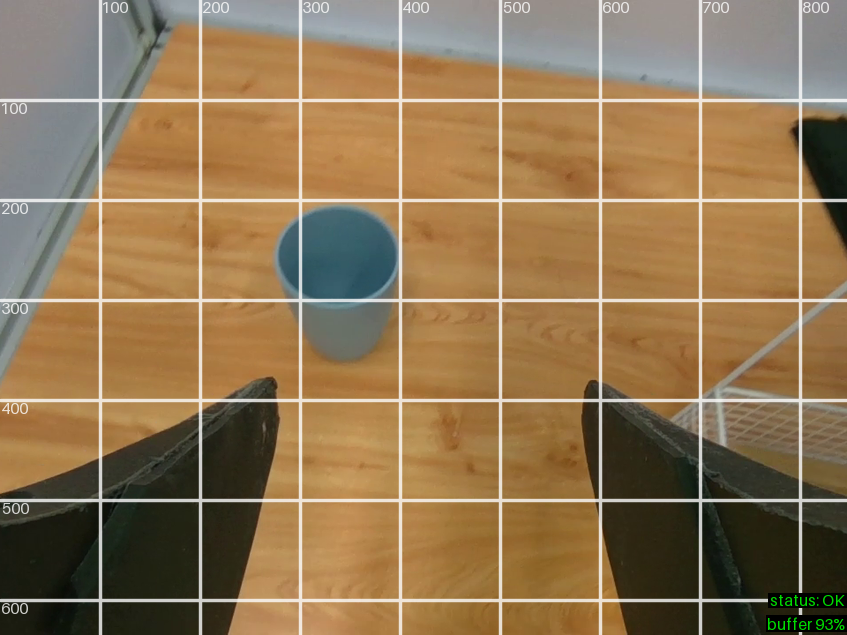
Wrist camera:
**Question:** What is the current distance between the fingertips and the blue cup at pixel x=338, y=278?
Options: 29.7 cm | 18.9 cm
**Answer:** 29.7 cm

